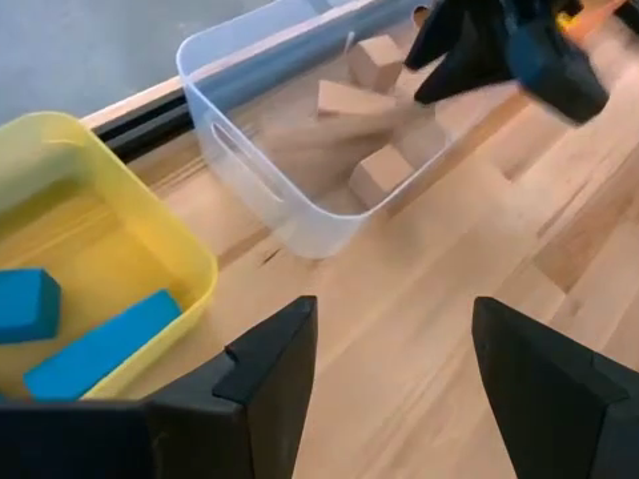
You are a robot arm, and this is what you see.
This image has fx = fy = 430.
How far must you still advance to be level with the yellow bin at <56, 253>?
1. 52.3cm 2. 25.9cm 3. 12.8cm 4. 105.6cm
3
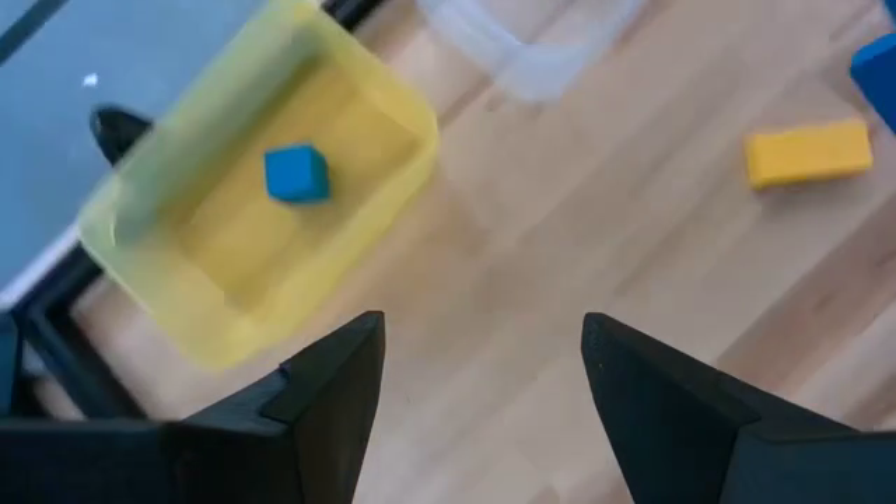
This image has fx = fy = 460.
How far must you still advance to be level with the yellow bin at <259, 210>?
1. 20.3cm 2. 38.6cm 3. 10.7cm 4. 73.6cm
1
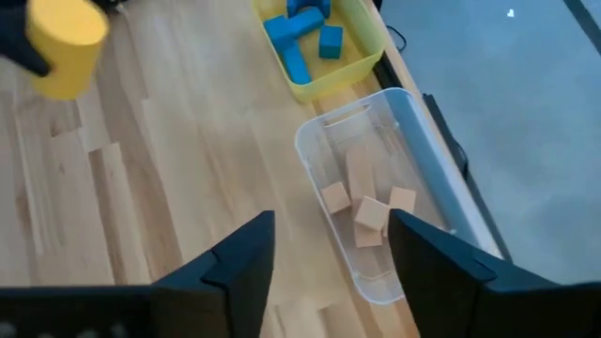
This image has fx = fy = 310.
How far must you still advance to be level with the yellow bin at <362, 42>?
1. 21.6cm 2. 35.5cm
2
